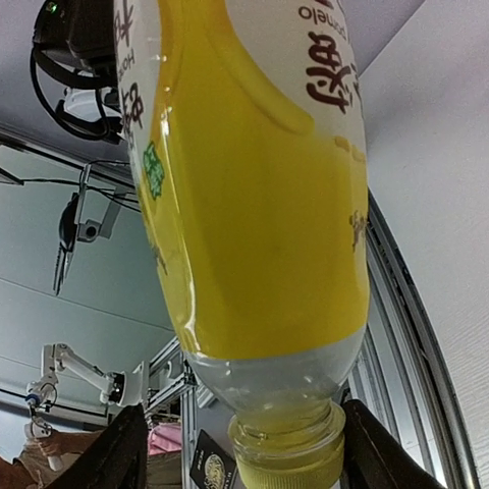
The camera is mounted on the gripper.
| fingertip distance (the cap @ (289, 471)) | 2 cm. |
